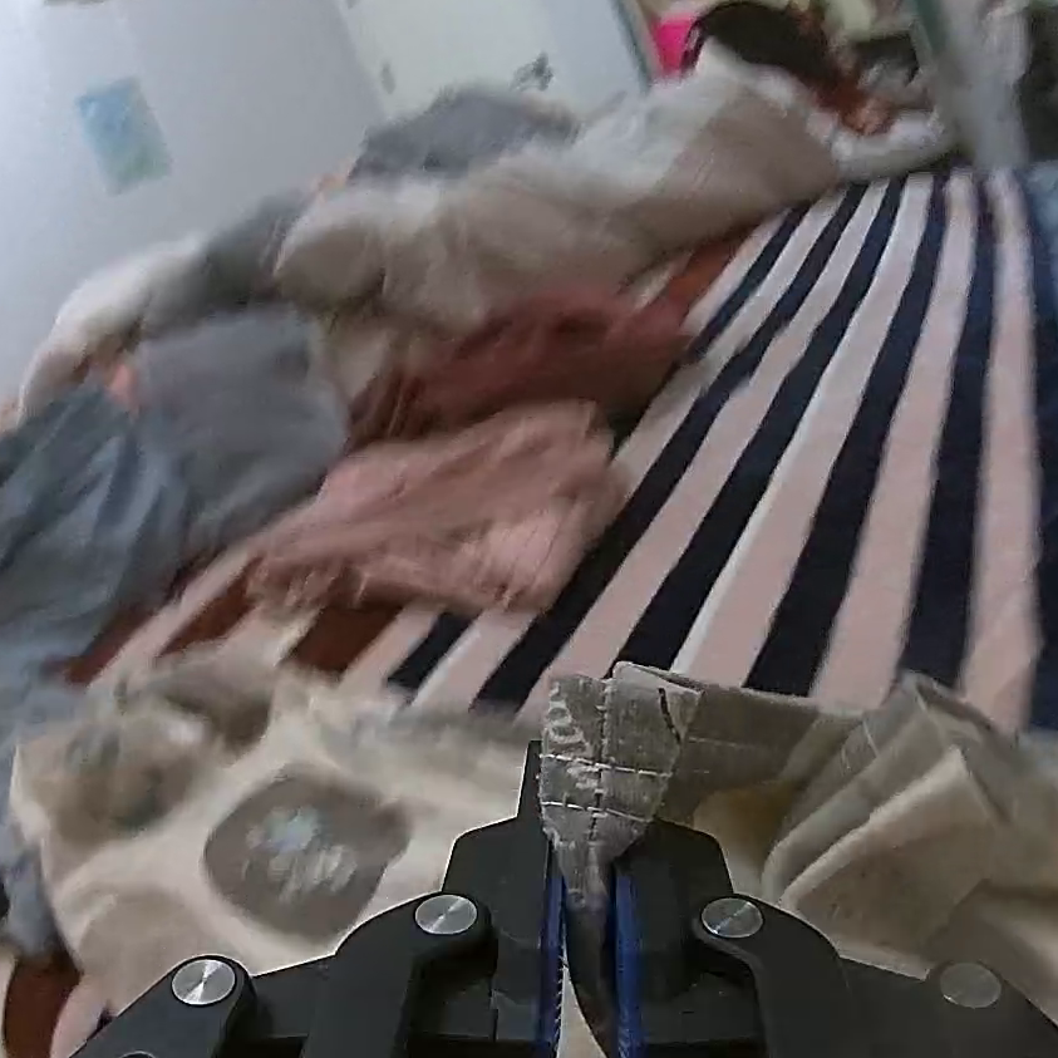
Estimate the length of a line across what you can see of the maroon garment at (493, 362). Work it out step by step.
True size ≈ 26.0 cm
Opposite edges: (378, 375), (686, 342)
Size in pixels = √((686 - 378)² + (375 - 342)²) = 310 px
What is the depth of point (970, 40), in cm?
197.6
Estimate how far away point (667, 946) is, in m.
0.075
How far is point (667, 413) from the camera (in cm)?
61.8
